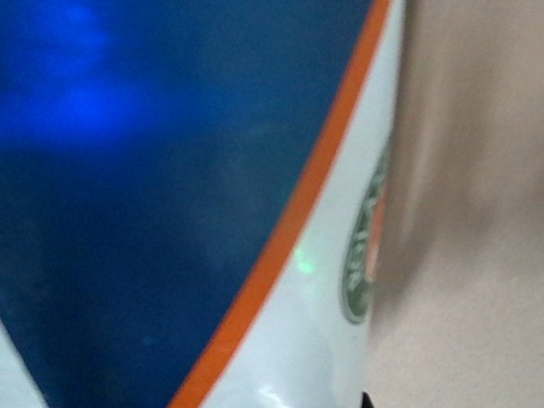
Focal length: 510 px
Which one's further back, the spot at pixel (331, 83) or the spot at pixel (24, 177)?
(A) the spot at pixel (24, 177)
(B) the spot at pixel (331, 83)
B
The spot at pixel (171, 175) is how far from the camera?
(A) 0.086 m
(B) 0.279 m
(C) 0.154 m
A
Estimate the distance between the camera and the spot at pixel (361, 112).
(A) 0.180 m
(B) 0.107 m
B
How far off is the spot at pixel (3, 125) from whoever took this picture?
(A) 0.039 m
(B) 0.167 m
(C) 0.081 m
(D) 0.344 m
C
